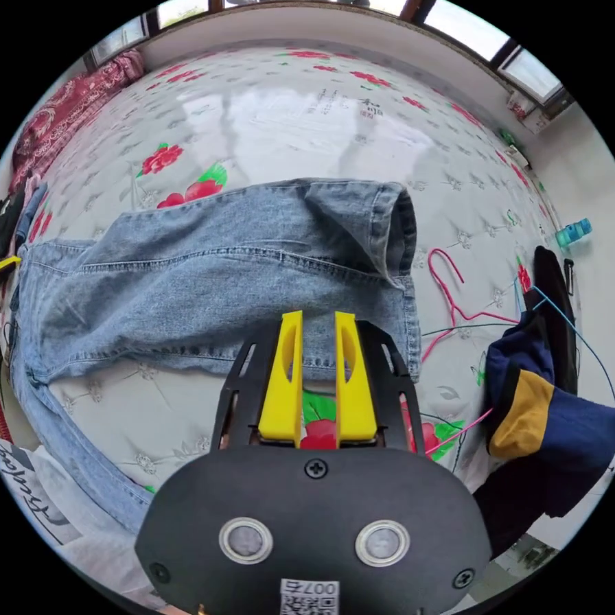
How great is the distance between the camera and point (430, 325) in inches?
7.46

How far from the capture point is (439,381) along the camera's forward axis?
0.180 meters

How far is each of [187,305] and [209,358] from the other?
0.051 meters

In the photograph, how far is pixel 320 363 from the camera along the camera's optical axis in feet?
0.544

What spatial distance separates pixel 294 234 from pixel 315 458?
0.571ft

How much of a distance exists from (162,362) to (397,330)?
0.230m

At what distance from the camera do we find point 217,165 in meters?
0.199

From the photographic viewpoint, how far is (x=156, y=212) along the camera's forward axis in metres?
0.163

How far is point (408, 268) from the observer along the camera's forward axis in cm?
18.7

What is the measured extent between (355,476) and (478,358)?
0.263 m

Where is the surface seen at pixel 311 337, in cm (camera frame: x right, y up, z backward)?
(0.3, -2.6, -17.0)

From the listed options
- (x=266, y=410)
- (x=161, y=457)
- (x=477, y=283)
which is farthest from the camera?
(x=477, y=283)

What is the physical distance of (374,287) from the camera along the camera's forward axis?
0.600 ft

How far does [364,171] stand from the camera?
0.715ft

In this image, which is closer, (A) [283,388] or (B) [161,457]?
(A) [283,388]

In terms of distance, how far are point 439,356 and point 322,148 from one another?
1.010ft

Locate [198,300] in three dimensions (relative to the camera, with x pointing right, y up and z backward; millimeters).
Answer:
(-92, 7, -147)

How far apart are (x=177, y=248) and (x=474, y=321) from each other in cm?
36.2

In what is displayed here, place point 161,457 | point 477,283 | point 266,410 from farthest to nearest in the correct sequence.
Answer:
point 477,283 > point 161,457 > point 266,410

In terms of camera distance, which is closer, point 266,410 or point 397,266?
point 266,410

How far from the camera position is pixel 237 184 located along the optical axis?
19.6 cm

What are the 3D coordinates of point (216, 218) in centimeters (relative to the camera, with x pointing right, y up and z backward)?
(-9.3, 9.2, -17.5)

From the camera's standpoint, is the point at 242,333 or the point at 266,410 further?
the point at 242,333
